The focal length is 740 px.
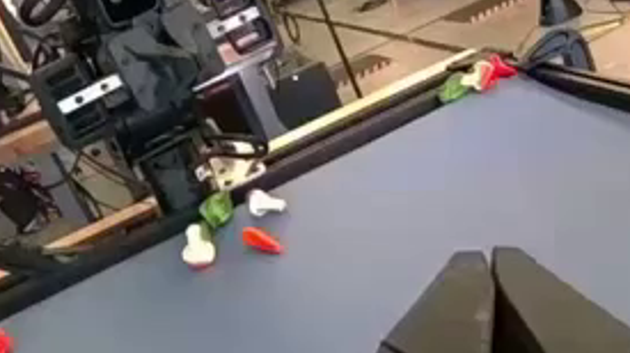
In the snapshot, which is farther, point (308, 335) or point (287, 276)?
point (287, 276)

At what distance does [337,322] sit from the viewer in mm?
473

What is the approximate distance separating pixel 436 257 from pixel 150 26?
10.64 inches

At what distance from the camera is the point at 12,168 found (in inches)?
87.01

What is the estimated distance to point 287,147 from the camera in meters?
0.819

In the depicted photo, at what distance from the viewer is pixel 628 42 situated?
11.005ft

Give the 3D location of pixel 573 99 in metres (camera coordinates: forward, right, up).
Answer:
(0.651, 0.233, 0.069)

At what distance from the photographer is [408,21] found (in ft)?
16.283

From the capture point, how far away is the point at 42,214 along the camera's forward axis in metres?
2.266

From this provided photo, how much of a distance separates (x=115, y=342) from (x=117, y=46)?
0.219 metres

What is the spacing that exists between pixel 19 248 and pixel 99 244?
7.4 centimetres

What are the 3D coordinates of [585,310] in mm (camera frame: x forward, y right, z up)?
(80, 30, -15)

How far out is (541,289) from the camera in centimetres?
8.7

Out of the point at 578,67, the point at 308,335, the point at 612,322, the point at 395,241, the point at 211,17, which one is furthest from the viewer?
the point at 578,67

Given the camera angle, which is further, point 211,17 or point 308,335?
point 211,17

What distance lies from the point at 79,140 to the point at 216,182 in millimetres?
224

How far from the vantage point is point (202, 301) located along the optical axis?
0.587 m

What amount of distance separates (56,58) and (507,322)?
0.540 meters

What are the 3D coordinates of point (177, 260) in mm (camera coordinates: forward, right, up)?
(688, -120, -74)

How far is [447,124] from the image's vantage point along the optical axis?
721 millimetres

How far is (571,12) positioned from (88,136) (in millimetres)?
3836

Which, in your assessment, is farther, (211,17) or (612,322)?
(211,17)

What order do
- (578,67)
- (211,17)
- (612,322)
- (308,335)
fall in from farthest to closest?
(578,67) > (211,17) > (308,335) > (612,322)
